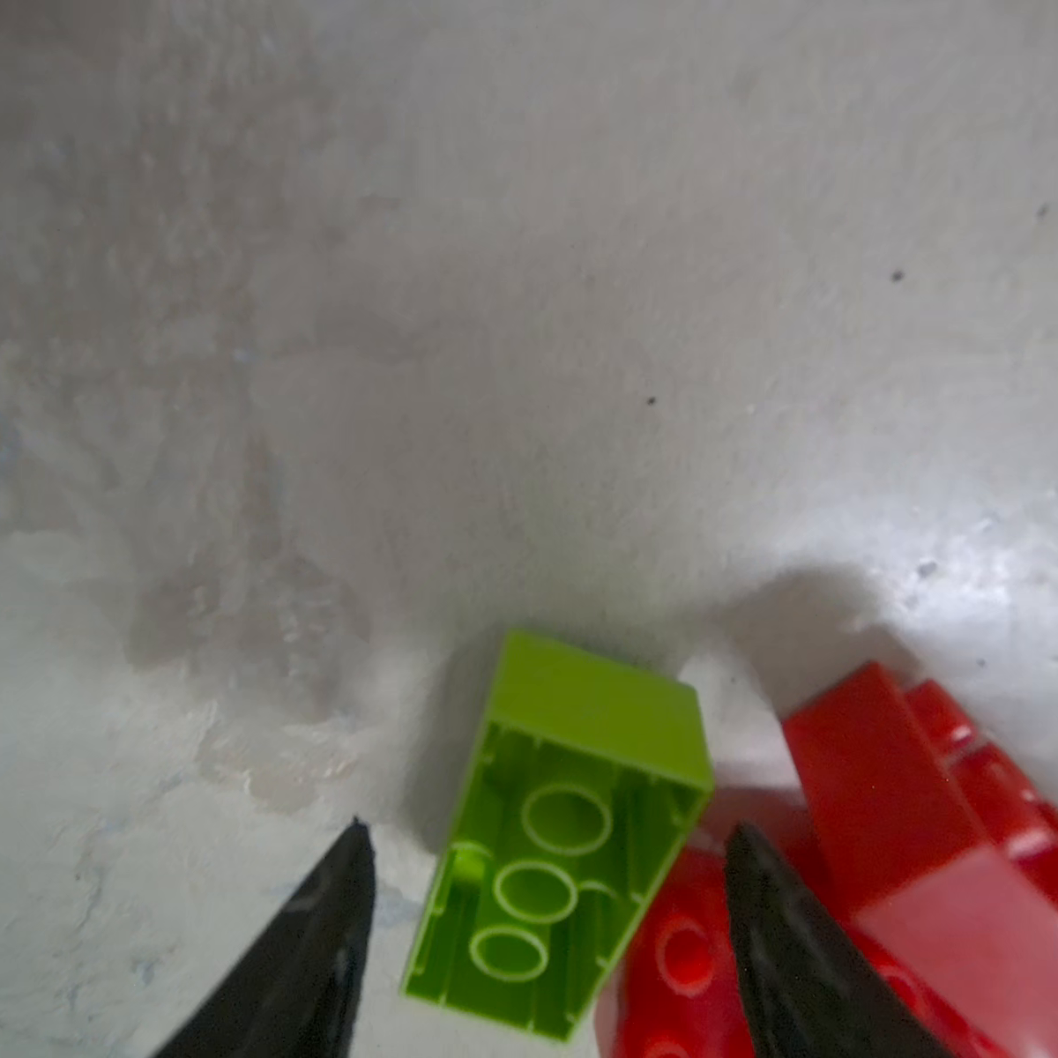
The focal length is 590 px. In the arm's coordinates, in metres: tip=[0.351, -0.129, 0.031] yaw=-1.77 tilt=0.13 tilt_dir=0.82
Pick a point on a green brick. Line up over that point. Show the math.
Green brick: at (586, 723)
Going straight down, the gripper lands at: (543, 853)
Gap right in the picture ≈ 0.006 m
Gap up in the picture ≈ 0.027 m
Picture right, in the arm's axes = (cos(yaw), sin(yaw)) = (cos(-1.77), sin(-1.77)) = (-0.198, -0.980)
Picture up, in the arm's axes = (-sin(yaw), cos(yaw)) = (0.980, -0.198)
Move = gap right * picture right + gap up * picture up = 0.006 * (-0.198, -0.980) + 0.027 * (0.980, -0.198) = (0.025, -0.011) m
Goal = tip + move = (0.351, -0.129) + (0.025, -0.011) = (0.376, -0.140) m
Length of the move = sqrt(0.025^2 + (-0.011)^2) = 0.027 m
Lined up before moving (within 0.02 m)? 0.027 >= 0.02, so no
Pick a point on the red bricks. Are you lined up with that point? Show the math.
Red bricks: at (917, 825)
Going straight down, the gripper lands at: (543, 853)
Gap right in the picture ≈ 0.048 m
Gap up in the picture ≈ 0.022 m
Picture right, in the arm's axes = (cos(yaw), sin(yaw)) = (cos(-1.77), sin(-1.77)) = (-0.198, -0.980)
Picture up, in the arm's axes = (-sin(yaw), cos(yaw)) = (0.980, -0.198)
Move = gap right * picture right + gap up * picture up = 0.048 * (-0.198, -0.980) + 0.022 * (0.980, -0.198) = (0.012, -0.051) m
Goal = tip + move = (0.351, -0.129) + (0.012, -0.051) = (0.363, -0.180) m
Length of the move = sqrt(0.012^2 + (-0.051)^2) = 0.052 m
Lined up (within 0.02 m)? 0.052 >= 0.02, so no
